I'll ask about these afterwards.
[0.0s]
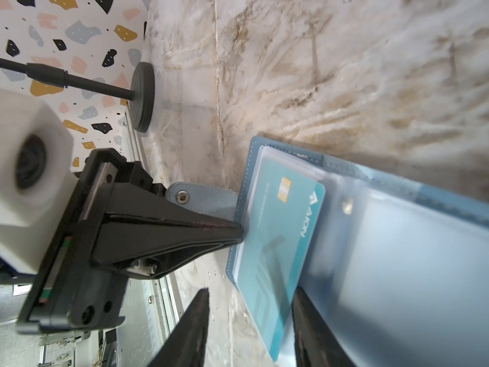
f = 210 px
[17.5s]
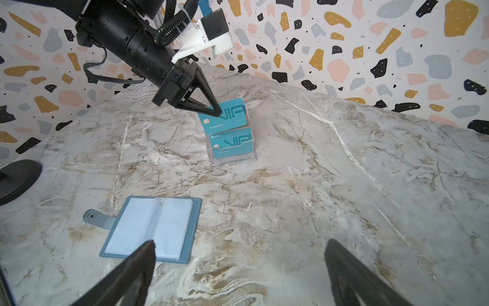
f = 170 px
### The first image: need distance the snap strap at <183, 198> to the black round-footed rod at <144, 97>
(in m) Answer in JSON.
{"result_m": 0.264}

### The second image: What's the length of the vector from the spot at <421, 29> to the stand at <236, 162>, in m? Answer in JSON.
{"result_m": 0.454}

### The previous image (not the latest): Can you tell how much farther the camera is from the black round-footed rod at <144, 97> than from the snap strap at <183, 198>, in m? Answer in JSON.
{"result_m": 0.189}

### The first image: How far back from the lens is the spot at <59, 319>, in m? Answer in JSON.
{"result_m": 0.096}

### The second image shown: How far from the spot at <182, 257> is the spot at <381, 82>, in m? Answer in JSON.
{"result_m": 0.579}

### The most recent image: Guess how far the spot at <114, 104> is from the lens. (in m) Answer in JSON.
{"result_m": 0.572}

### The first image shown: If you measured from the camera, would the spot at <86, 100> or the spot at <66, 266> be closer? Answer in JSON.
{"result": "spot at <66, 266>"}

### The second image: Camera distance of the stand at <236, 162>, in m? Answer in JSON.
{"result_m": 0.382}

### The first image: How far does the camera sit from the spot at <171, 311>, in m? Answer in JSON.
{"result_m": 0.264}

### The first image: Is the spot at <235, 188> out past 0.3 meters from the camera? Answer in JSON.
{"result": false}

